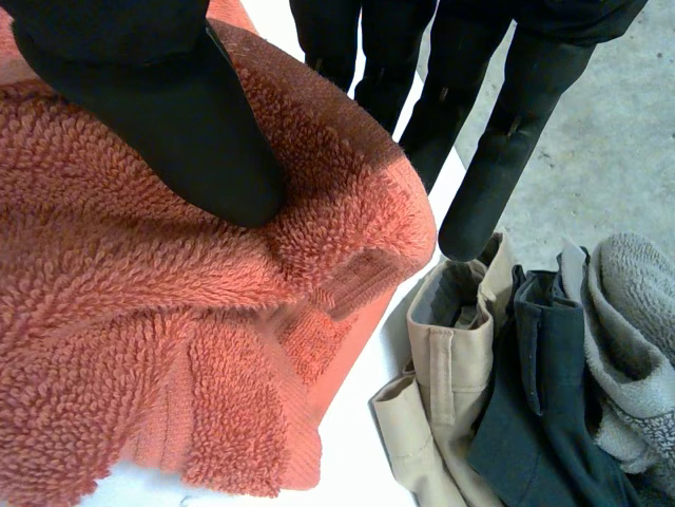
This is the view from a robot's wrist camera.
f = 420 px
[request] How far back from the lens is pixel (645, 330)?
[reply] 22.2 cm
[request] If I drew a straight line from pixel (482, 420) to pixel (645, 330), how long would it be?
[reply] 10.1 cm
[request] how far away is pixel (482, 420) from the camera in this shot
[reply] 22.1 cm
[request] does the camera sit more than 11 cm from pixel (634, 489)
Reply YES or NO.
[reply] YES
